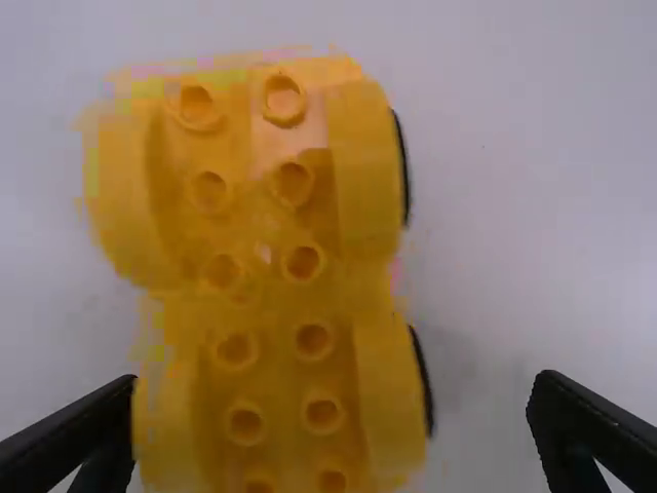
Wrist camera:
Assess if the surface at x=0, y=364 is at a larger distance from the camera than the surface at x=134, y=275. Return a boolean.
True
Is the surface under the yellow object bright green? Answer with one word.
No
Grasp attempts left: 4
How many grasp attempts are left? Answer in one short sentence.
There are 4 grasp attempts left.
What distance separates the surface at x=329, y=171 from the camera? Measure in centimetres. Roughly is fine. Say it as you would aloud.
Seven centimetres
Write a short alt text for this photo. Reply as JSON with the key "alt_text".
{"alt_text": "A yellow toy with round studs on a pale surface, with dark gripper fingers at the lower edges."}
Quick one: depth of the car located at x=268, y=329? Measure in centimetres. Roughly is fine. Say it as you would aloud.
Eight centimetres
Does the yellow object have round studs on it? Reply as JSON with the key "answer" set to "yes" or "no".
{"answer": "yes"}
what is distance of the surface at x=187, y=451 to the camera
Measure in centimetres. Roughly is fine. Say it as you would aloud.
Seven centimetres
